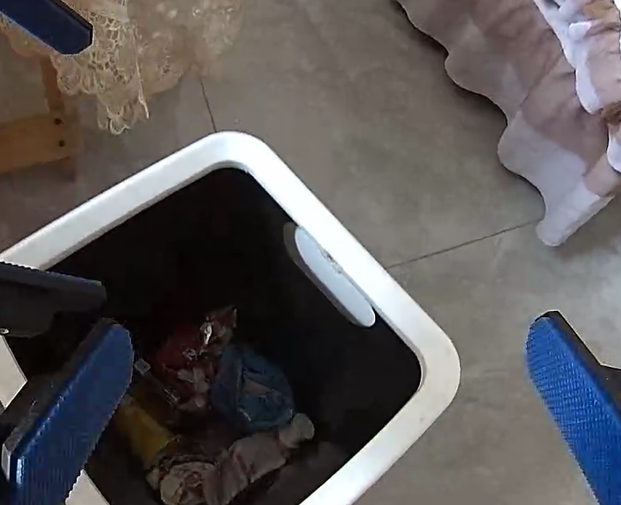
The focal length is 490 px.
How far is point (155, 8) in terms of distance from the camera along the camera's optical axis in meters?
0.466

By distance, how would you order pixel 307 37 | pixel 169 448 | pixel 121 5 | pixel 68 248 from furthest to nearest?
pixel 307 37, pixel 169 448, pixel 121 5, pixel 68 248

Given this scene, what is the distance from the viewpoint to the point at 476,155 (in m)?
0.739

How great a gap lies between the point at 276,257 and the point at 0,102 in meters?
0.390

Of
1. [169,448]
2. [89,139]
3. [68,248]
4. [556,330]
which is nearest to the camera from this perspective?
[556,330]

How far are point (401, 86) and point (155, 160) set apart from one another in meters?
0.421

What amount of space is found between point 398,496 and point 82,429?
0.490 meters

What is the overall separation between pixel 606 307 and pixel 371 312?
1.851 feet

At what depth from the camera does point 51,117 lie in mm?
509

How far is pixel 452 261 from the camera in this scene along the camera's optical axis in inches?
25.26

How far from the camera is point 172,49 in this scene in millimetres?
534

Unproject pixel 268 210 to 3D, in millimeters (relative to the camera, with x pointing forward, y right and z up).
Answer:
(311, -27, 26)

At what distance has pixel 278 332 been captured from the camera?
1.369 feet

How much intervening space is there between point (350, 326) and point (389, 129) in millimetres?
485

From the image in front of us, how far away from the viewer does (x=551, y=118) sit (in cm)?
58.5

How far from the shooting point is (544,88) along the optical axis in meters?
0.581

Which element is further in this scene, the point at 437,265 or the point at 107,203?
the point at 437,265

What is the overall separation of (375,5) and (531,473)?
0.854 meters

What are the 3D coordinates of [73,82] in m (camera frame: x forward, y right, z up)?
(0.349, -0.195, 0.132)

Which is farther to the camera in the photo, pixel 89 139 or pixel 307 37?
pixel 307 37

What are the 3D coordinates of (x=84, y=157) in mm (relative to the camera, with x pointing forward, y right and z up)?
(599, -304, 119)

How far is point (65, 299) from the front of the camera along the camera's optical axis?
0.385 ft

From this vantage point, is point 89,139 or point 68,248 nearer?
point 68,248
